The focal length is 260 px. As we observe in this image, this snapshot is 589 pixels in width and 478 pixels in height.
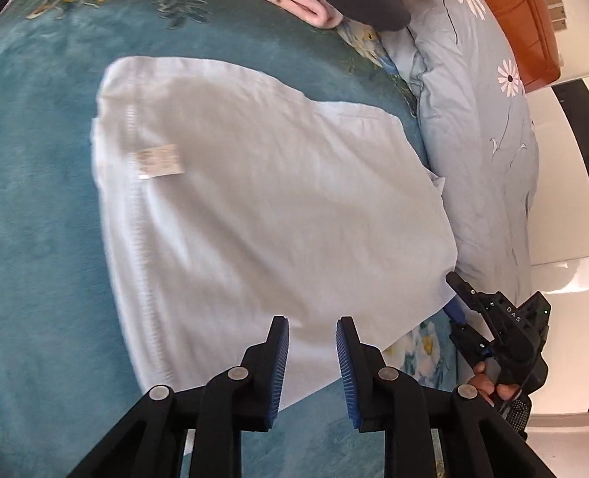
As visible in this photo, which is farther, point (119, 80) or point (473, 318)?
point (473, 318)

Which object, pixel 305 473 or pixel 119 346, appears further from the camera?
pixel 305 473

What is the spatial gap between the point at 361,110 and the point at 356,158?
0.237 feet

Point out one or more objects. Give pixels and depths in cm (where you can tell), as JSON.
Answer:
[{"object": "teal blanket", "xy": [27, 232]}, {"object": "pale blue garment", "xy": [262, 219], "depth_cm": 17.4}]

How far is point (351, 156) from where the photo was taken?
234 mm

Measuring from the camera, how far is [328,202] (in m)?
0.211

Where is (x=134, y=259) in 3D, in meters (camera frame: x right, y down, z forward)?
(-0.082, 0.010, 0.117)

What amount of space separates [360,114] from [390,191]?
0.305 ft

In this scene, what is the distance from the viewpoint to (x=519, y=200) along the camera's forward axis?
2.758 ft

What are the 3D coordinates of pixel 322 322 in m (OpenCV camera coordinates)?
(0.020, 0.062, 0.188)

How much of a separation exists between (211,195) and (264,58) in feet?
0.550

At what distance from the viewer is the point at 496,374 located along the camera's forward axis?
0.199 m

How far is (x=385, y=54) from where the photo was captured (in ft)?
1.318

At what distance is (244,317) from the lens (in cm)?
15.2

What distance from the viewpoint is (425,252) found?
0.865 ft

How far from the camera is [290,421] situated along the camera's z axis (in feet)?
0.525

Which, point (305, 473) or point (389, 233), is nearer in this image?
point (305, 473)

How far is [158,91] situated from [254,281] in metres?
0.143
